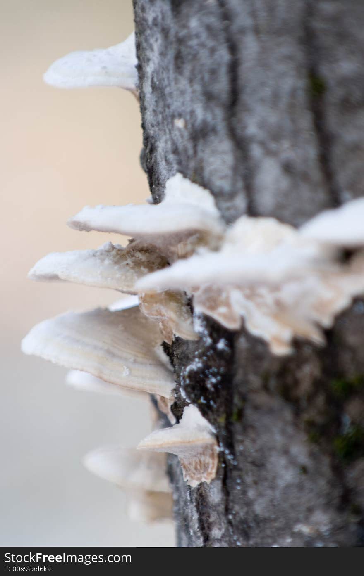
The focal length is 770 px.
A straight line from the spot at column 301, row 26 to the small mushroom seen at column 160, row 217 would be 6 centimetres long.
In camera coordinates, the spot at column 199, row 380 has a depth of 21 centimetres.
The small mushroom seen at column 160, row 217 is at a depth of 17 centimetres.
